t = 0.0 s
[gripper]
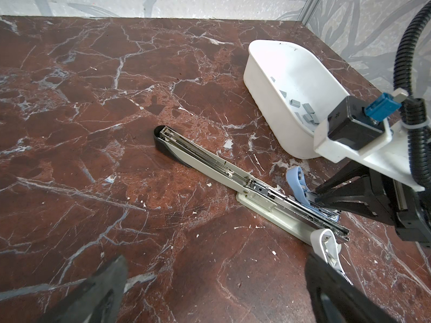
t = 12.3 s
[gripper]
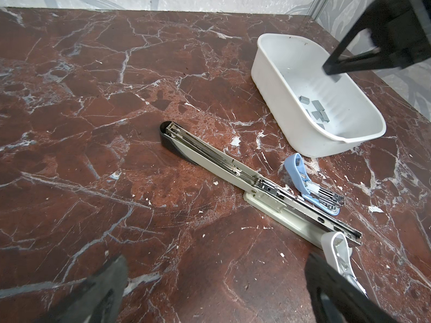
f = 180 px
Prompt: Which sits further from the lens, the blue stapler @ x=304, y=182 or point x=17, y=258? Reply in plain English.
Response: The blue stapler @ x=304, y=182 is farther.

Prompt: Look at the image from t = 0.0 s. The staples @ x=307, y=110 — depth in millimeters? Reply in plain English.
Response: It's roughly 392 mm from the lens.

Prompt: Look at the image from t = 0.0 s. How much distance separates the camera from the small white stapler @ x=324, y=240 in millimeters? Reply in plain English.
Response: About 214 mm from the camera.

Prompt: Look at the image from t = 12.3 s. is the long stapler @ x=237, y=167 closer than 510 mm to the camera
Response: yes

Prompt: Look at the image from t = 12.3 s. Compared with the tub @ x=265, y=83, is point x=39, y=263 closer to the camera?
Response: yes

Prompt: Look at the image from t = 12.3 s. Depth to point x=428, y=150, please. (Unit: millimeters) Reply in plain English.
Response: The depth is 409 mm.

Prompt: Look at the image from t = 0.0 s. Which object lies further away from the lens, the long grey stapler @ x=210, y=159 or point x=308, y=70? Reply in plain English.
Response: Probably point x=308, y=70.

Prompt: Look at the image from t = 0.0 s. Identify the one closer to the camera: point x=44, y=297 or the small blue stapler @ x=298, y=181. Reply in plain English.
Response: Point x=44, y=297 is in front.

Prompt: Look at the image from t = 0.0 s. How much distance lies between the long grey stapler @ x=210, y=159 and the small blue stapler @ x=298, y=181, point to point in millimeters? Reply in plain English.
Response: It's about 119 mm.

